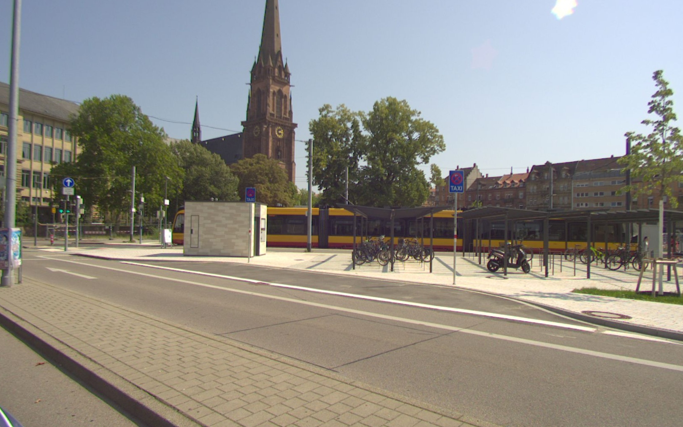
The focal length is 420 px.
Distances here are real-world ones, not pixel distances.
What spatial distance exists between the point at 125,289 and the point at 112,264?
9.18 meters

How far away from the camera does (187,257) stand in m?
21.2

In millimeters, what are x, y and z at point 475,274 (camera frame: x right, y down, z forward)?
(5151, 2266, 16168)

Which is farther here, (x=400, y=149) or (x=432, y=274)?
(x=400, y=149)

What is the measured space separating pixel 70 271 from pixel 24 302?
7.68 meters

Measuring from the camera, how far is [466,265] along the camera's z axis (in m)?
19.7

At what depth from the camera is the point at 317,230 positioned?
33056 mm

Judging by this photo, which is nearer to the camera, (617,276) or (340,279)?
(340,279)

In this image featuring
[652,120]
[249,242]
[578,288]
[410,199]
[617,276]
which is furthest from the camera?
[410,199]

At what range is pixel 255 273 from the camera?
14.7m

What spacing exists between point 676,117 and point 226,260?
17527 mm

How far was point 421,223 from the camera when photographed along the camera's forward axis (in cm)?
2059

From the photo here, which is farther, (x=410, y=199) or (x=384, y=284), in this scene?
(x=410, y=199)

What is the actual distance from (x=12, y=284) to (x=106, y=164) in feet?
189

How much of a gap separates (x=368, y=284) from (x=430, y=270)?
521 cm

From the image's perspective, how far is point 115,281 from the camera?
451 inches

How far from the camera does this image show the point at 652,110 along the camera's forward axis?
11267mm

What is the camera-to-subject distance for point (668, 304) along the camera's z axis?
931 cm

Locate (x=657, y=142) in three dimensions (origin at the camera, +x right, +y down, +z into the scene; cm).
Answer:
(807, -176, 1072)

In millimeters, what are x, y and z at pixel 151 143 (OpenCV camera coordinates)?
(-28344, -10127, 62939)

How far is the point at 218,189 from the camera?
247 ft

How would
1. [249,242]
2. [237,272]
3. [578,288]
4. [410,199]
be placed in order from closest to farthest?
[578,288], [237,272], [249,242], [410,199]

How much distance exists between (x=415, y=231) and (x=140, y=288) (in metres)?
17.7
